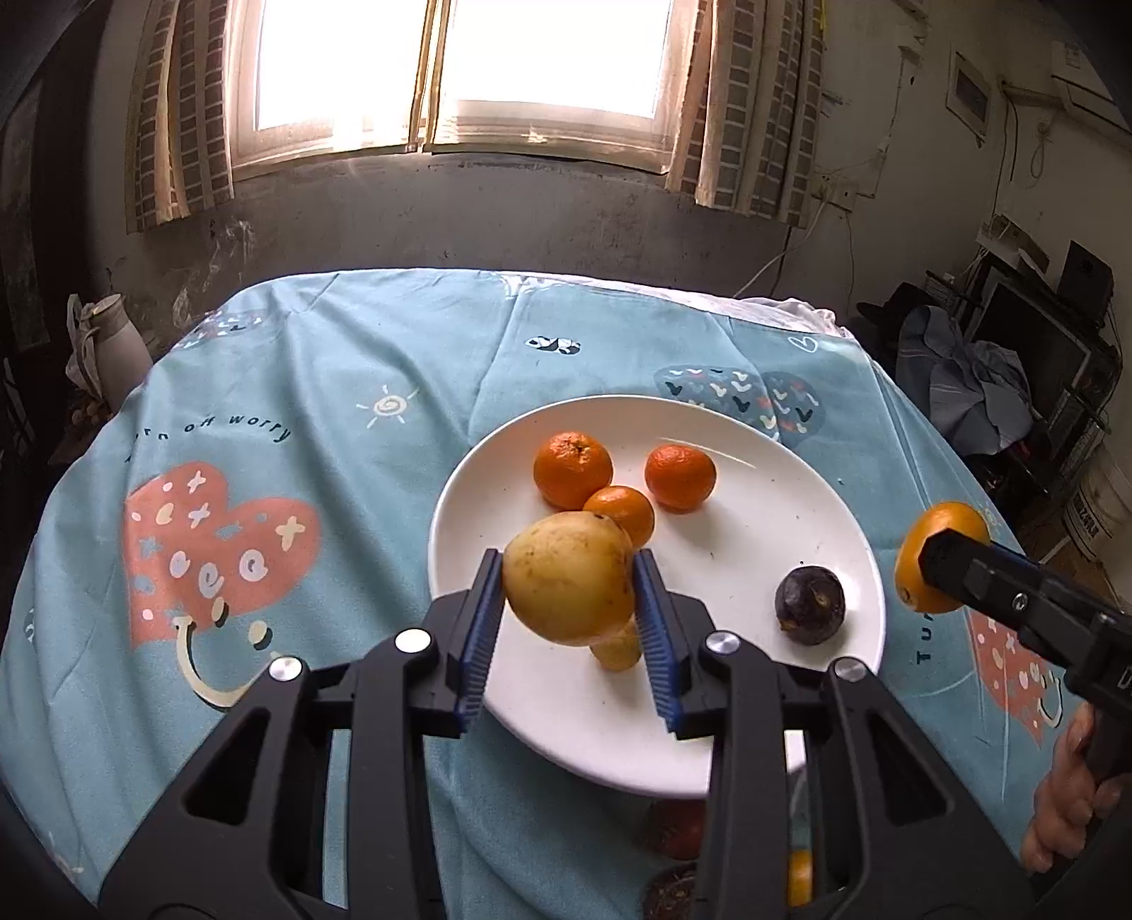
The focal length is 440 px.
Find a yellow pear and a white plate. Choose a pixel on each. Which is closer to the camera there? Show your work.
Yellow pear: at (559, 595), depth ≈ 10.6 cm
White plate: at (751, 560), depth ≈ 24.5 cm
Comparison: 10.6 < 24.5
Answer: yellow pear
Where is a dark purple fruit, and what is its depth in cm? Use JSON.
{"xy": [811, 606], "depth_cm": 19.4}
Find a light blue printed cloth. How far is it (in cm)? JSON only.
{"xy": [319, 369], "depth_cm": 31.8}
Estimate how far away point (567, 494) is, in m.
0.245
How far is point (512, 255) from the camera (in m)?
0.947
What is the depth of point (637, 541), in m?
0.225
